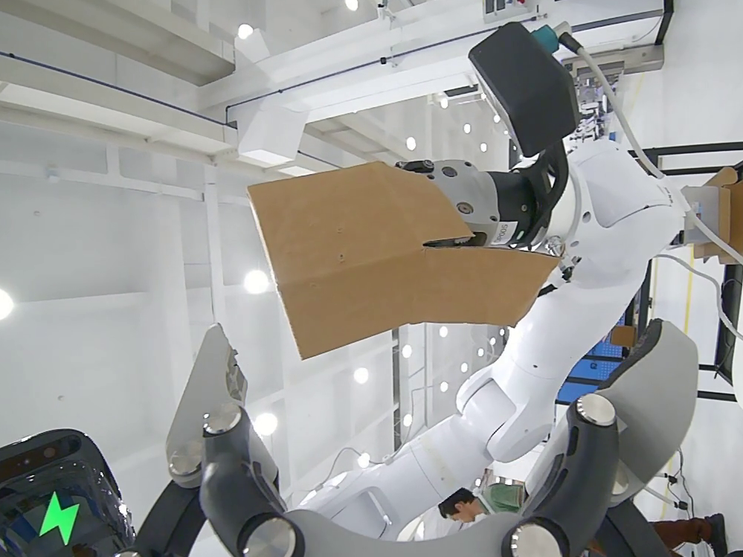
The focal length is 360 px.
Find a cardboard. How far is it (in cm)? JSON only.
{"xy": [345, 236], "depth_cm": 18.6}
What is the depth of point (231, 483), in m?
0.072
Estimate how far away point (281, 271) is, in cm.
17.3
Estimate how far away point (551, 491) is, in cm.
6.8
